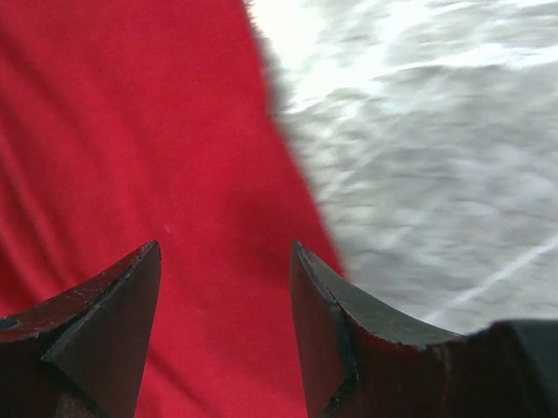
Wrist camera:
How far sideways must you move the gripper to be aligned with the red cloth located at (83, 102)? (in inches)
2.5in to the left
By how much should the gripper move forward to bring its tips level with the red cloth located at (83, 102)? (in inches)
2.7in
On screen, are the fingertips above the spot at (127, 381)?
yes
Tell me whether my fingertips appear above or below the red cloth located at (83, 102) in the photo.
below
